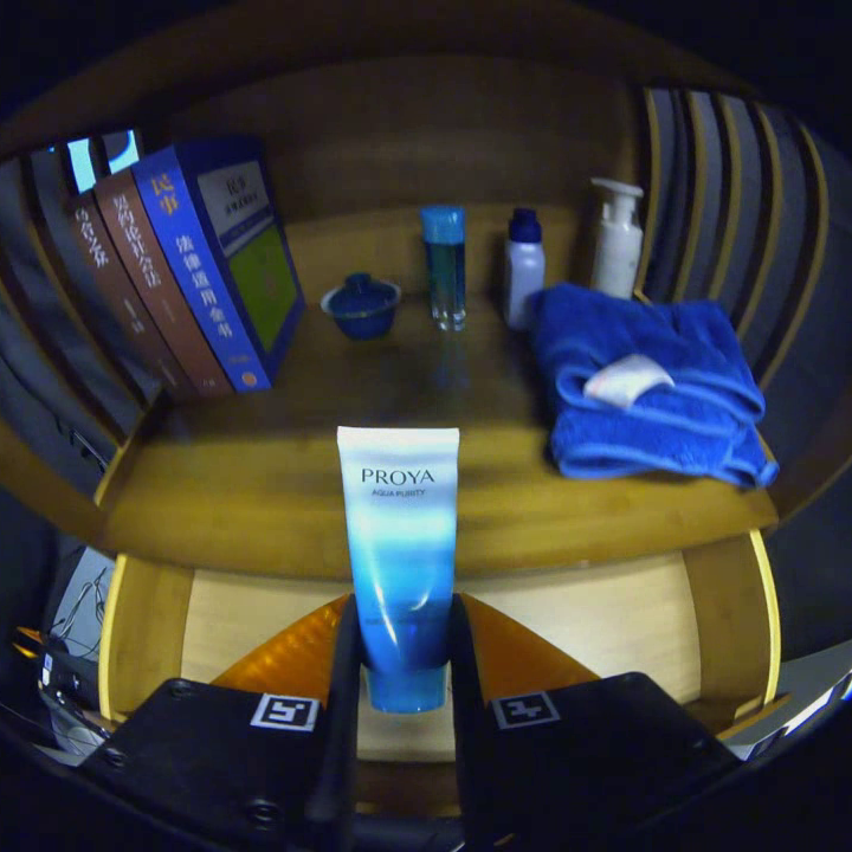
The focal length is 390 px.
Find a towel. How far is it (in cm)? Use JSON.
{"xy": [685, 433], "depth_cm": 19.7}
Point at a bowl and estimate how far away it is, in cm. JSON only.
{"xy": [359, 303], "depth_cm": 34.7}
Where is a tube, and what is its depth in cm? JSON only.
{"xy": [395, 459], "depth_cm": 13.2}
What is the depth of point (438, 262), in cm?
31.0
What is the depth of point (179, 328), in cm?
27.8
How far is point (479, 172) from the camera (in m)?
0.298
